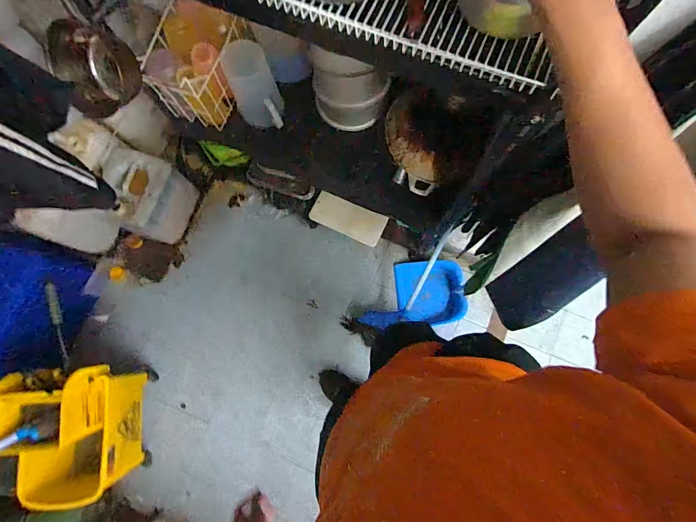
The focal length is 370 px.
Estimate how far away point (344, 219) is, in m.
1.52
